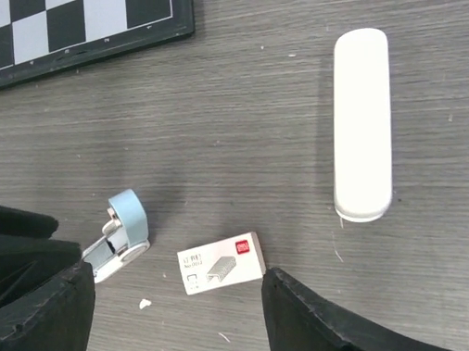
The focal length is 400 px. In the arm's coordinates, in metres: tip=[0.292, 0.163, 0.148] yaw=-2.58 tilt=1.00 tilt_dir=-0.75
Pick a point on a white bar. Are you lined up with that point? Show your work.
White bar: pixel (363, 125)
Spot straight below the gripper: (247, 268)
Gap right in the image ≈ 0.070 m
Gap up in the image ≈ 0.075 m
Image right, in the arm's axes = (cos(yaw), sin(yaw)) = (cos(-2.58), sin(-2.58)) = (-0.846, -0.533)
Image up, in the arm's axes = (-sin(yaw), cos(yaw)) = (0.533, -0.846)
Move = gap right · image right + gap up · image up = 0.070 · (-0.846, -0.533) + 0.075 · (0.533, -0.846) = (-0.019, -0.101) m
Target = tip + move = (0.292, 0.163) + (-0.019, -0.101) = (0.273, 0.062) m
Length of the move = √((-0.019)² + (-0.101)²) = 0.103 m
Lined up (within 0.02 m)? 0.103 ≥ 0.02, so no
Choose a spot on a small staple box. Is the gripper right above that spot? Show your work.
Small staple box: pixel (221, 264)
Spot straight below the gripper: (247, 268)
Gap right in the image ≈ -0.017 m
Gap up in the image ≈ 0.003 m
Image right, in the arm's axes = (cos(yaw), sin(yaw)) = (cos(-2.58), sin(-2.58)) = (-0.846, -0.533)
Image up, in the arm's axes = (-sin(yaw), cos(yaw)) = (0.533, -0.846)
Move = gap right · image right + gap up · image up = -0.017 · (-0.846, -0.533) + 0.003 · (0.533, -0.846) = (0.016, 0.007) m
Target = tip + move = (0.292, 0.163) + (0.016, 0.007) = (0.308, 0.170) m
Length of the move = √(0.016² + 0.007²) = 0.017 m
Lined up (within 0.02 m)? 0.017 < 0.02, so yes
